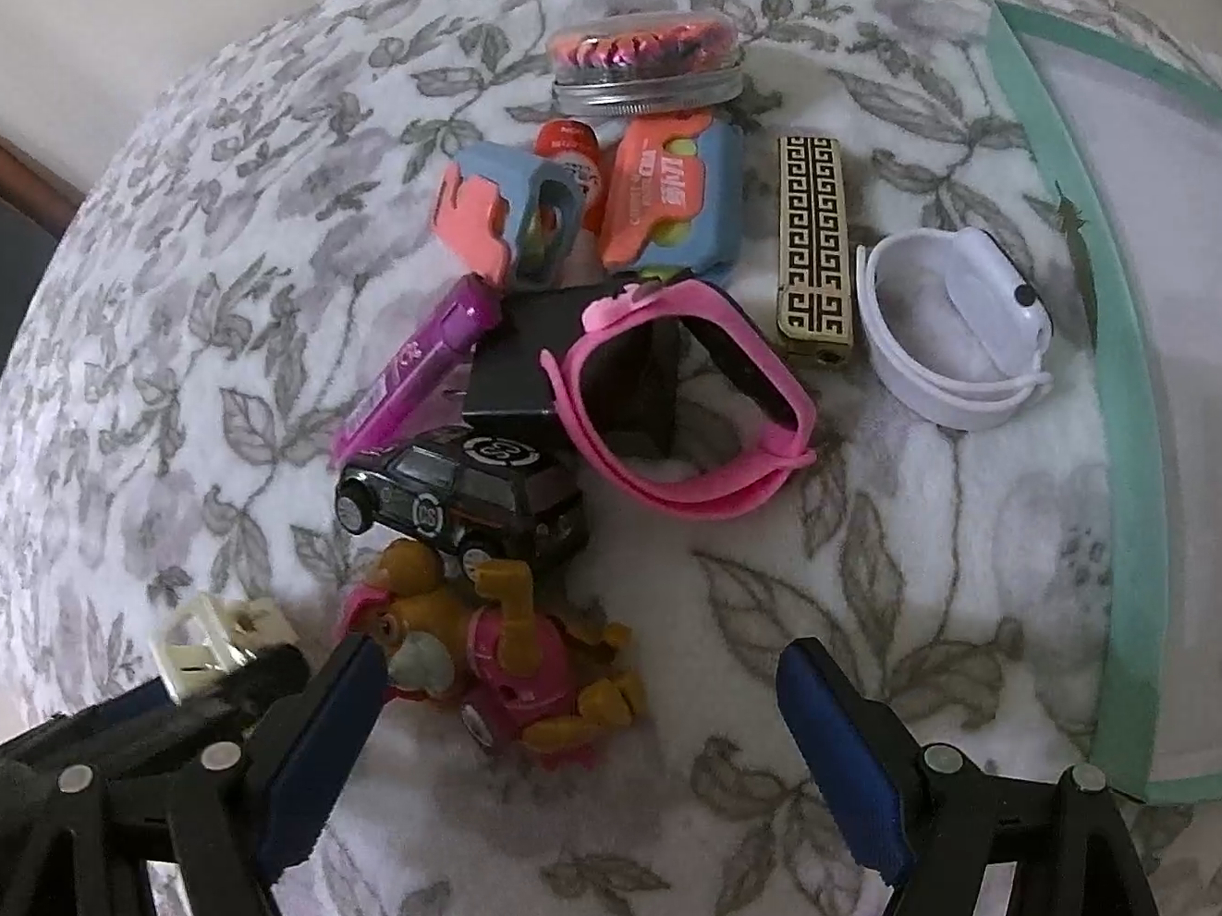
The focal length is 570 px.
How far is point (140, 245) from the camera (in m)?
0.309
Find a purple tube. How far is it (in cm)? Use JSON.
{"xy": [466, 313], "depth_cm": 13.8}
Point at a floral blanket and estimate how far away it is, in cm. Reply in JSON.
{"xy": [250, 255], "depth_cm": 23.9}
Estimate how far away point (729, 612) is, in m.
0.136
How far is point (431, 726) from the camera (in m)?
0.151
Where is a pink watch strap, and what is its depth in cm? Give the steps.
Pixel: (743, 484)
Opposite edges: (598, 470), (759, 334)
Size in the image = √((759 − 598)² + (470 − 334)²) = 211 px
Real size ≈ 4.7 cm
Depth = focal length × real size / size in the image = 570 × 4.7 / 211 = 12.7 cm
